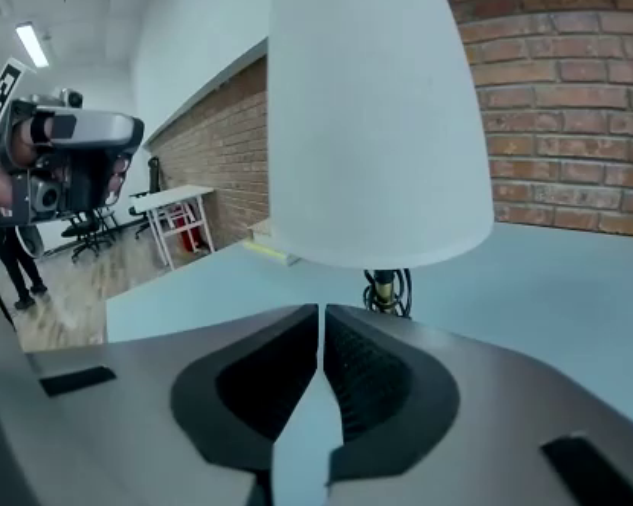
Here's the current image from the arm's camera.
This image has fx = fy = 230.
Prompt: I need to know if the point at x=228, y=348 is closer than 100 mm to the camera. (Y/N)
Response: Y.

Prompt: Please give distance of the point at x=228, y=348 from the point at x=517, y=329. I need it in mm. Digits only.
Response: 393

Prompt: Depth to the point at x=508, y=342, please. I need it in mm. Digits only.
Response: 269

Prompt: How much is the distance from the point at x=508, y=342 to the point at x=382, y=139 in mm? Digits only.
Response: 353

Prompt: Work out which of the point at x=189, y=177 and the point at x=517, y=329 is closer to the camera.
Response: point at x=517, y=329

Prompt: The point at x=150, y=61 vs the point at x=382, y=19: is the first one farther from the camera? (Y/N)
Response: Y.

